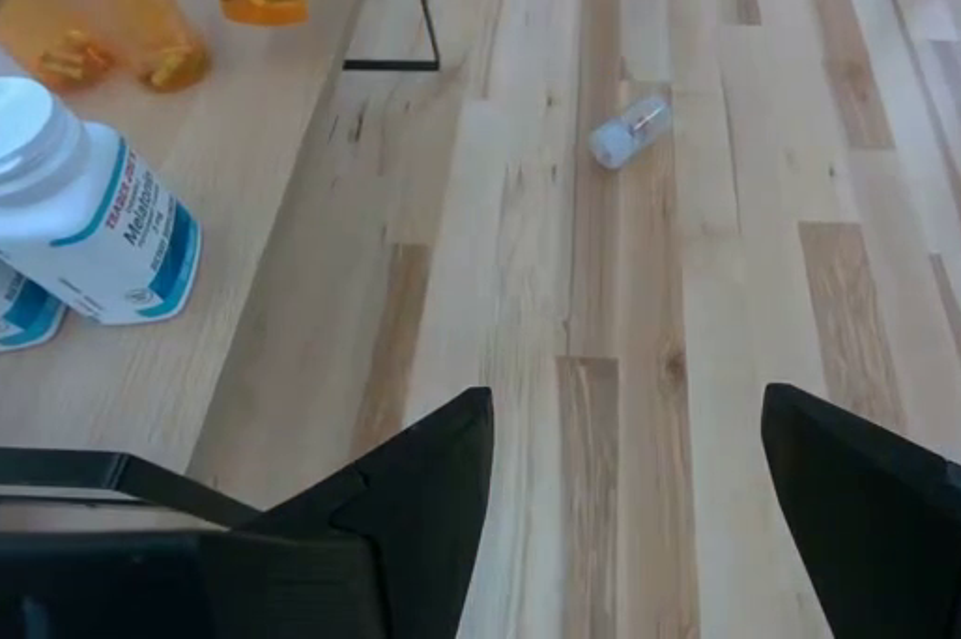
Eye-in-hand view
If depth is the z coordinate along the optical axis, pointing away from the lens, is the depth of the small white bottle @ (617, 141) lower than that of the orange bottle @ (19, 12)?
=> no
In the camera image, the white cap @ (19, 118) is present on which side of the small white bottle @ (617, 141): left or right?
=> left
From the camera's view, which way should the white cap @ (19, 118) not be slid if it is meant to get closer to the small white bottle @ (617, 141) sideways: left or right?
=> left
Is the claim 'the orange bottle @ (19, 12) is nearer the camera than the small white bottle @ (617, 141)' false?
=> no
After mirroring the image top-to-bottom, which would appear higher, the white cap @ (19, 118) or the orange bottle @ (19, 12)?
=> the white cap
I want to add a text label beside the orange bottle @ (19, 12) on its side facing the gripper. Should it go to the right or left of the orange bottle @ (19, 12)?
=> right
